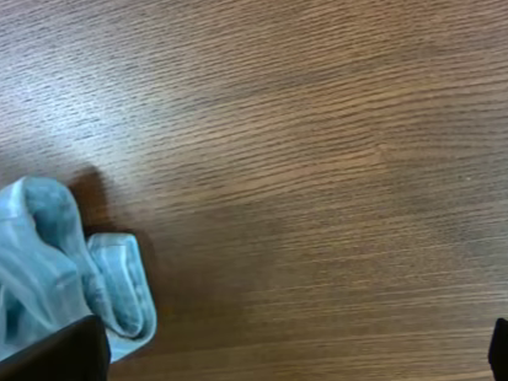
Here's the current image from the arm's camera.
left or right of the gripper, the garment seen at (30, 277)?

left

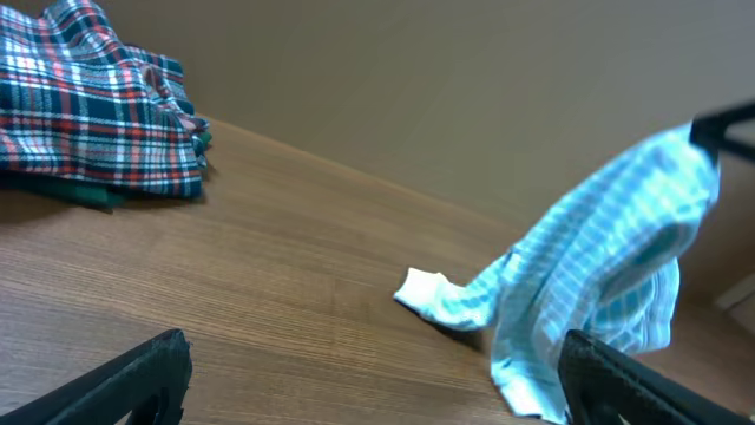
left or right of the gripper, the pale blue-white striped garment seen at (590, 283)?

right

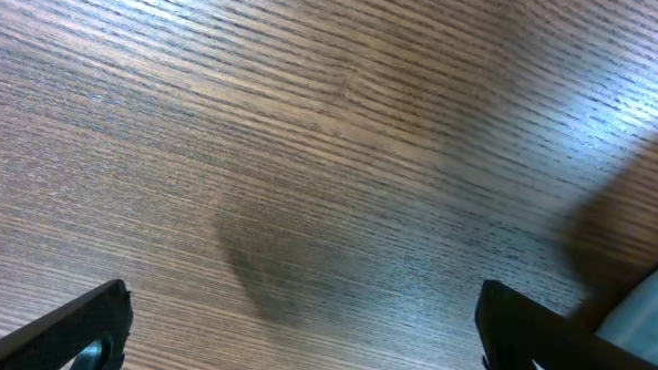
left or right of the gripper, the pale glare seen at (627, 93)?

right

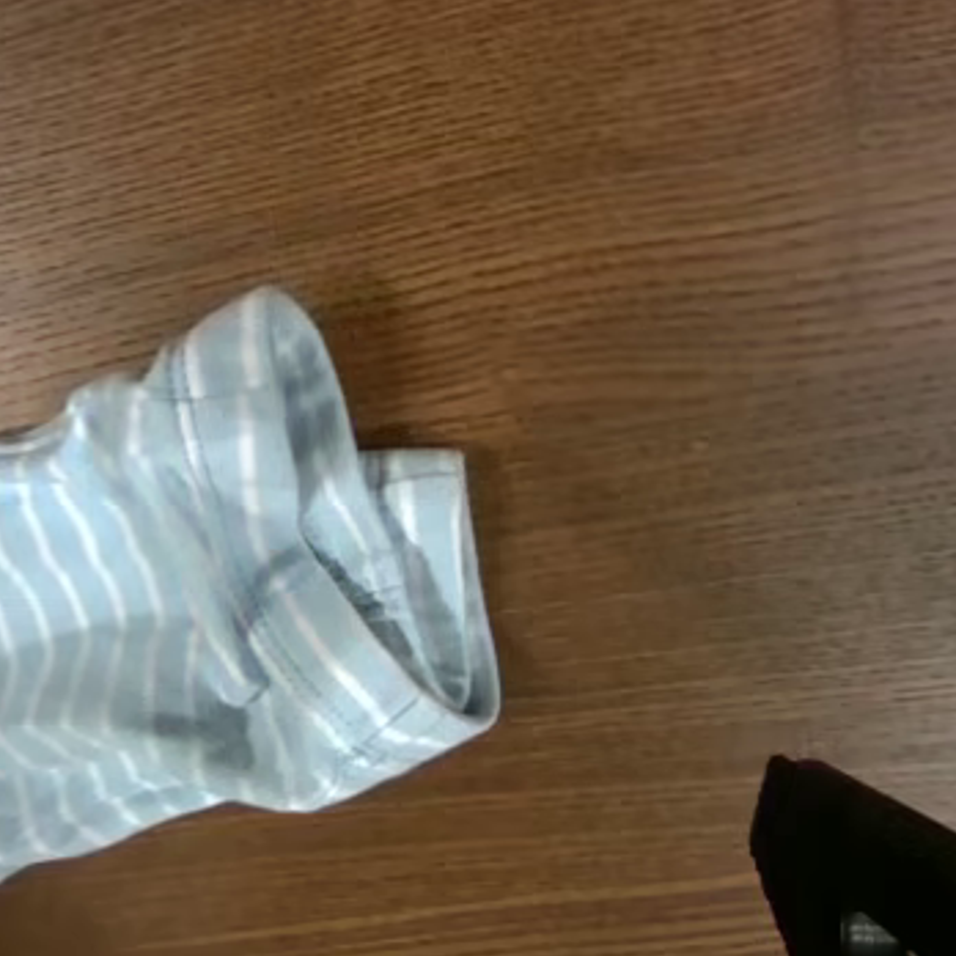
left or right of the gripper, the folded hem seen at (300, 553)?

left

